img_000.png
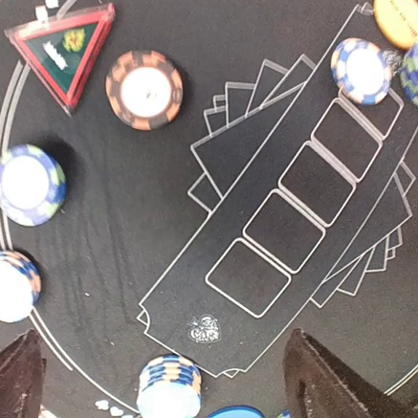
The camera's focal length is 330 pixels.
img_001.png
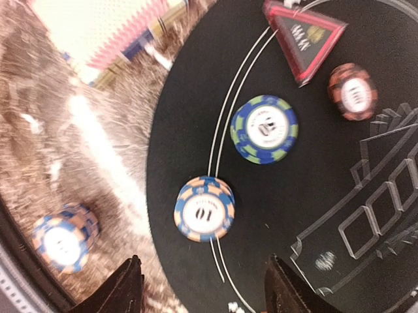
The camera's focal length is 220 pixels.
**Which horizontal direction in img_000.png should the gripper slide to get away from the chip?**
right

